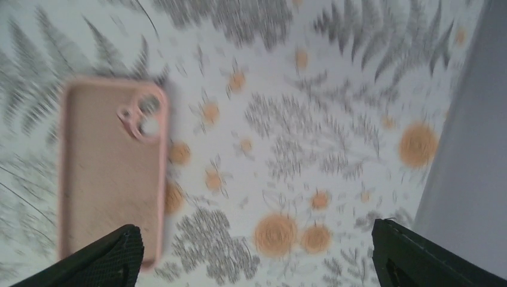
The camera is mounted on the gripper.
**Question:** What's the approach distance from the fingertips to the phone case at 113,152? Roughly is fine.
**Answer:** Close to 11 cm.

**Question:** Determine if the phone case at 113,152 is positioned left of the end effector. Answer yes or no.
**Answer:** yes

